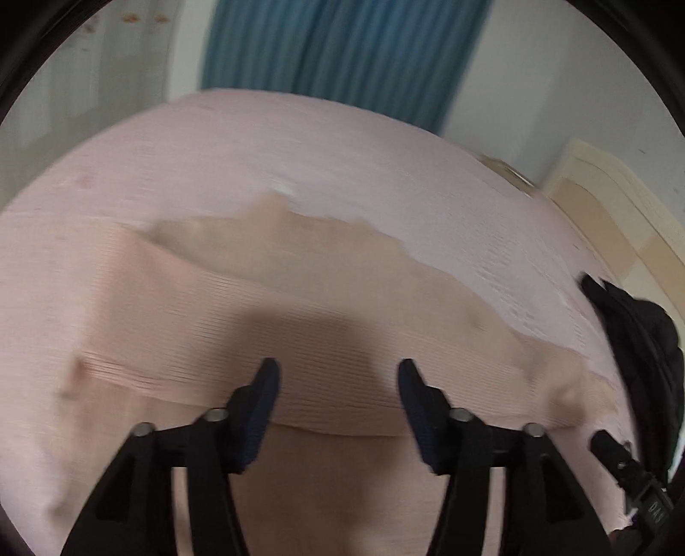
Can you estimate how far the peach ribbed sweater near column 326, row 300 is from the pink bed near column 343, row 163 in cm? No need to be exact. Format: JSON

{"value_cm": 35}

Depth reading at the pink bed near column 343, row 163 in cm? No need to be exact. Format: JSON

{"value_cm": 45}

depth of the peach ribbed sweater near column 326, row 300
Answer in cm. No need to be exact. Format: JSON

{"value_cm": 20}

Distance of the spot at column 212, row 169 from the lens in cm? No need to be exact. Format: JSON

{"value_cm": 33}

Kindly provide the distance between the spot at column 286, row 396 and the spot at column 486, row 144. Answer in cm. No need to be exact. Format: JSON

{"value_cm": 235}

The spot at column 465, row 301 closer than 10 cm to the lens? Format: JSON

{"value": false}

